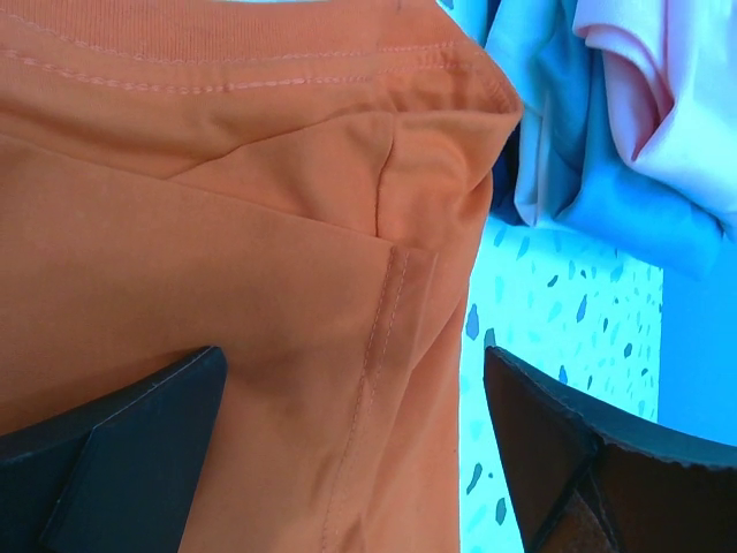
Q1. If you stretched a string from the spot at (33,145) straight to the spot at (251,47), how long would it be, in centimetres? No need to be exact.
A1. Roughly 7 cm in a straight line.

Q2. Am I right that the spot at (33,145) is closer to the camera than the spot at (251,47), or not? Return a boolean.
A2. true

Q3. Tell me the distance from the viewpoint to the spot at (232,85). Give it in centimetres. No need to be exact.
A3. It's about 13 cm away.

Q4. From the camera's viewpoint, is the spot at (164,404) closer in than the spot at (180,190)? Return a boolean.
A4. true

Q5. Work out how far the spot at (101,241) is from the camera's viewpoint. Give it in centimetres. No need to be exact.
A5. Depth: 12 cm.

